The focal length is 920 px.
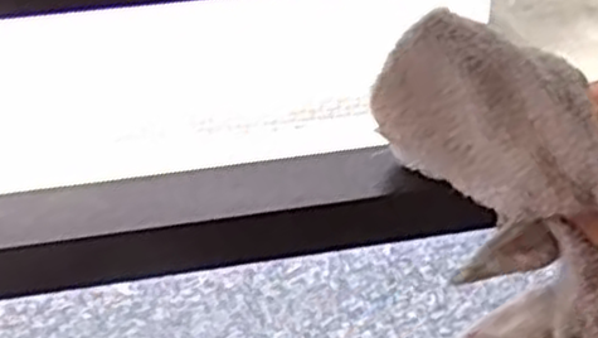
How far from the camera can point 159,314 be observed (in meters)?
0.554

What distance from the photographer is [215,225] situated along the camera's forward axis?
41.1cm

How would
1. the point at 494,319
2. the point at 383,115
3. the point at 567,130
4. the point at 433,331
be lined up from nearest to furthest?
the point at 567,130 < the point at 383,115 < the point at 494,319 < the point at 433,331

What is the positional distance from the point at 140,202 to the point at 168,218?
0.052ft

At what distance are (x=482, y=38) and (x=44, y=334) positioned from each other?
0.317 metres

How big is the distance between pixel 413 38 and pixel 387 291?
226 mm

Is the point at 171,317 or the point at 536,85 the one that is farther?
the point at 171,317

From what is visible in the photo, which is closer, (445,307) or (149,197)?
(149,197)

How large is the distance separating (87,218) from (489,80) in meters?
0.183

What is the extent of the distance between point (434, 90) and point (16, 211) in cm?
19.2

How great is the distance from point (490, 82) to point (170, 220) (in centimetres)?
15.1

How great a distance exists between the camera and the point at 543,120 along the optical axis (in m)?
0.364

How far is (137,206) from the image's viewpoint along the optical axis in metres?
0.413

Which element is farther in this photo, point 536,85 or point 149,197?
point 149,197

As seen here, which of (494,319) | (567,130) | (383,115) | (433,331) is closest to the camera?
(567,130)

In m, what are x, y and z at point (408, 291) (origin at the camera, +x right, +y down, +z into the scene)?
(0.067, 0.076, 0.562)

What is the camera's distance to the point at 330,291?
1.852ft

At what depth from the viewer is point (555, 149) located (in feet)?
1.189

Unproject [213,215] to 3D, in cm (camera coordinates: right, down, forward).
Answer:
(-3.8, 2.1, 41.1)

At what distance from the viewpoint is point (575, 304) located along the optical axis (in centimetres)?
39.6

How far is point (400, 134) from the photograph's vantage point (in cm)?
39.1

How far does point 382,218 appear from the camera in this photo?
0.420m

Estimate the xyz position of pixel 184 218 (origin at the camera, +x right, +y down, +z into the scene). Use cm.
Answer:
(-5.1, 2.2, 40.9)
